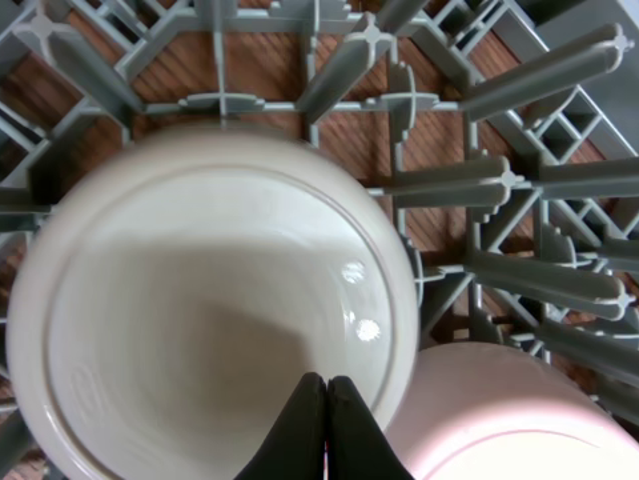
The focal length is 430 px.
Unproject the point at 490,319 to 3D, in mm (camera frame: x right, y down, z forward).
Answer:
(85, 39, 212)

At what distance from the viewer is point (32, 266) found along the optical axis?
9.4 cm

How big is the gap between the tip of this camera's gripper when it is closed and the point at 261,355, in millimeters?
19

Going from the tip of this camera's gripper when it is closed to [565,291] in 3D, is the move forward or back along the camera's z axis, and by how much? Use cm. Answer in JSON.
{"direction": "forward", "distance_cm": 5.1}

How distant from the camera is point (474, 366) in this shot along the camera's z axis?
0.14 meters

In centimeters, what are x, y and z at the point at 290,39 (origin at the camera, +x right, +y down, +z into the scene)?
(-1.3, -8.9, 19.2)

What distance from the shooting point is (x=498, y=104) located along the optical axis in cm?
17.7

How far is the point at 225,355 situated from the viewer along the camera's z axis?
0.10 meters

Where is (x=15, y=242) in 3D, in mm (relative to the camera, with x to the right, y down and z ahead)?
(-119, 1, 169)

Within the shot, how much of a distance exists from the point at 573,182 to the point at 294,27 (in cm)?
13.9

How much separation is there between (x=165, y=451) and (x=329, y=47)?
0.17 metres

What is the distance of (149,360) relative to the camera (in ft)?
0.34

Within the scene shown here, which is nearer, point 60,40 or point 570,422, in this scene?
point 60,40

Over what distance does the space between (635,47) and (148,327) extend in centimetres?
20.9

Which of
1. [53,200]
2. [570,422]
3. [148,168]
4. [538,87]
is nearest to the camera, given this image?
[148,168]

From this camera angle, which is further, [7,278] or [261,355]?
[7,278]

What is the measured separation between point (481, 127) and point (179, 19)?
144 mm

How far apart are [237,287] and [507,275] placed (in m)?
0.12

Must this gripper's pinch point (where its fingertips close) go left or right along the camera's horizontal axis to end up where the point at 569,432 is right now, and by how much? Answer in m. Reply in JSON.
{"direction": "right", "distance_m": 0.073}

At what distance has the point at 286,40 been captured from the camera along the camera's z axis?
0.628 feet

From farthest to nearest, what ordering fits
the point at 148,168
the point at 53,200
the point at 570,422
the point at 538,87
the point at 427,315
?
the point at 427,315 → the point at 53,200 → the point at 538,87 → the point at 570,422 → the point at 148,168

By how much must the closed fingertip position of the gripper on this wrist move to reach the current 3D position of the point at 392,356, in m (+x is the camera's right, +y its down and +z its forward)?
(0.018, -0.004, 0.016)

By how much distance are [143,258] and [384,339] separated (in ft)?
0.20

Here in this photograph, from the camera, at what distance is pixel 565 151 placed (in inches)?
8.28

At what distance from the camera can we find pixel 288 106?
178mm

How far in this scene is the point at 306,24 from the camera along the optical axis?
17.7cm

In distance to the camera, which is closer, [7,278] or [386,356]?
[386,356]
